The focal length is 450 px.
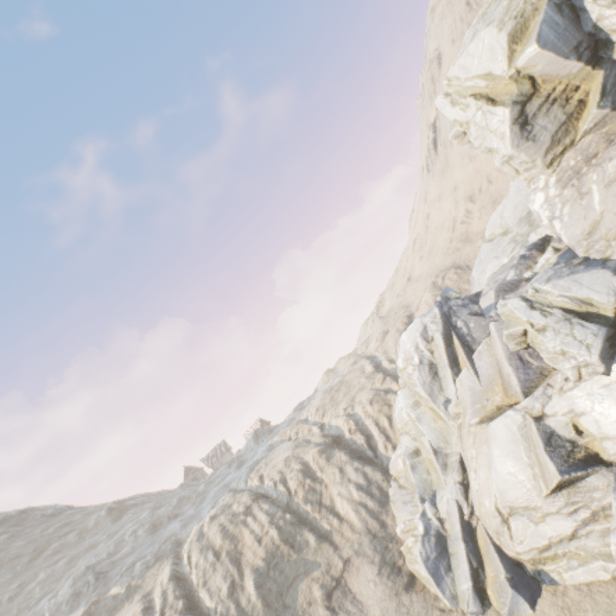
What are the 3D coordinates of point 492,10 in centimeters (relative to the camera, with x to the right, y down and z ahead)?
(961, -1553, 2440)

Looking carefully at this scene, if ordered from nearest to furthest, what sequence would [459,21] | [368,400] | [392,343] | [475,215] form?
[368,400], [392,343], [475,215], [459,21]

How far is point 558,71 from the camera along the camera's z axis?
22.4m

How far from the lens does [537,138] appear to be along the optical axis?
24.4 metres

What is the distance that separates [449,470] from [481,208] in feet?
114

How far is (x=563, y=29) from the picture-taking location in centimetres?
2135

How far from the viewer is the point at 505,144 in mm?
25257

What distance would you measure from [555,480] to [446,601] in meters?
7.63

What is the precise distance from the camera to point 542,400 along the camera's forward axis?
2044cm

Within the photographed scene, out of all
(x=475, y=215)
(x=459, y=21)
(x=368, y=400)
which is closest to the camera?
(x=368, y=400)

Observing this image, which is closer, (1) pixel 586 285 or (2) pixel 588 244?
(1) pixel 586 285

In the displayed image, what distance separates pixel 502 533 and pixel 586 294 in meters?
11.1

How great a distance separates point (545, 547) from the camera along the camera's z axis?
18.2 metres

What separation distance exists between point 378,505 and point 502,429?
11.2 metres

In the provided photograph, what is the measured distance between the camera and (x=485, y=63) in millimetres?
24789

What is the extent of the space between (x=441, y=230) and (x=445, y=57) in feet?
122

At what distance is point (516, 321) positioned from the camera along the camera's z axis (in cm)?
2255

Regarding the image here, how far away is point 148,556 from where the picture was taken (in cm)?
4547

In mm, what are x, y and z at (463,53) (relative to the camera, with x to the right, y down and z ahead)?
(8726, -14341, 26209)

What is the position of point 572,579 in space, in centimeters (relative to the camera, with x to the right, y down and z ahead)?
(1002, 1038, 1714)

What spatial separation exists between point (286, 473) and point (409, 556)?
1758 centimetres

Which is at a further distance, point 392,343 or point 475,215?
point 475,215

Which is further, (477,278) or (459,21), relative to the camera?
(459,21)
